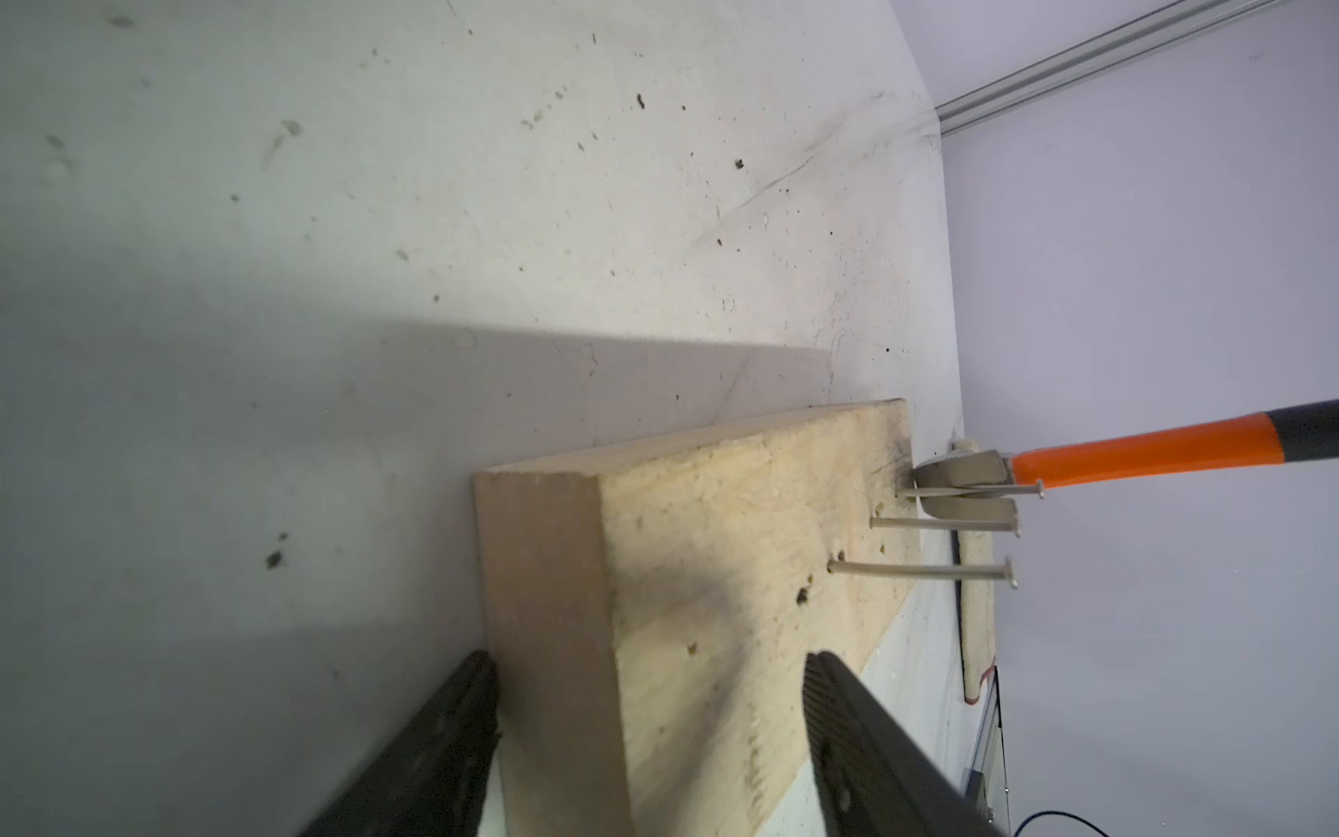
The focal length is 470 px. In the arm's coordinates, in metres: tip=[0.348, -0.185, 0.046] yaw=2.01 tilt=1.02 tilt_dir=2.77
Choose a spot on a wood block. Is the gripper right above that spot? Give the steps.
Wood block: pixel (724, 552)
Where the gripper would land: (659, 679)
Offset right in the image ≈ 0.008 m
Offset up in the image ≈ 0.023 m
Image right, in the arm's axes = (cos(yaw), sin(yaw)) = (cos(2.01), sin(2.01)) = (-0.425, 0.905)
Image up, in the arm's axes = (-sin(yaw), cos(yaw)) = (-0.905, -0.425)
Move = offset right × image right + offset up × image up = 0.008 × (-0.425, 0.905) + 0.023 × (-0.905, -0.425) = (-0.024, -0.003) m
New position = tip + move = (0.348, -0.185) + (-0.024, -0.003) = (0.324, -0.188) m
Length of the move = √((-0.024)² + (-0.003)²) = 0.024 m
Lined up (within 0.02 m)? 0.024 ≥ 0.02, so no
